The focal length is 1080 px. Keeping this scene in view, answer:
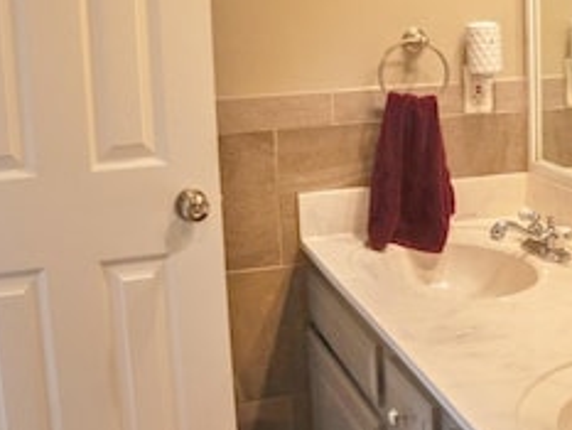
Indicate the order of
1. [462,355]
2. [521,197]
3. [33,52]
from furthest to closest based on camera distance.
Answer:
[521,197]
[33,52]
[462,355]

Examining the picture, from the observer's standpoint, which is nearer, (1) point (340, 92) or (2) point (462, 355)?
(2) point (462, 355)

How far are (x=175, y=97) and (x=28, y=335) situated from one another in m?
0.56

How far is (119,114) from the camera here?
2.21m

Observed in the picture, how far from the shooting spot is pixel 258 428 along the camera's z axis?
2567 mm

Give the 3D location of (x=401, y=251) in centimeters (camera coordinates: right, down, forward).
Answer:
(25, 8, 235)

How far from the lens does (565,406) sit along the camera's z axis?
4.90 feet

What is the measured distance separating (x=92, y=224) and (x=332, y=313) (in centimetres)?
51

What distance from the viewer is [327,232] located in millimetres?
2470

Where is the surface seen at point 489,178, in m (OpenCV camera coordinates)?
(0.48, -0.09, 2.51)

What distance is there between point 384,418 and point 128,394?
0.64m

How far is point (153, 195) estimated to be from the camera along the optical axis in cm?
226

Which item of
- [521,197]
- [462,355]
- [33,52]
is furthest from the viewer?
[521,197]

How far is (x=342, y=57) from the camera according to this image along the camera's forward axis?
2.40 meters

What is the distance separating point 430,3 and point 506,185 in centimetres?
47

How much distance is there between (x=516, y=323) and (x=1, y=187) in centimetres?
104

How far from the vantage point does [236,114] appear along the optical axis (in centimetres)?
238

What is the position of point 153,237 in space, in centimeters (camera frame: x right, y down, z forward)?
(-26, 4, 228)

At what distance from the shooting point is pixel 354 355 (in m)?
2.10

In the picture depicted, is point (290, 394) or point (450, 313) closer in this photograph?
point (450, 313)

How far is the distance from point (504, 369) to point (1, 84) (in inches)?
44.6

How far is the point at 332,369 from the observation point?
2.30 meters
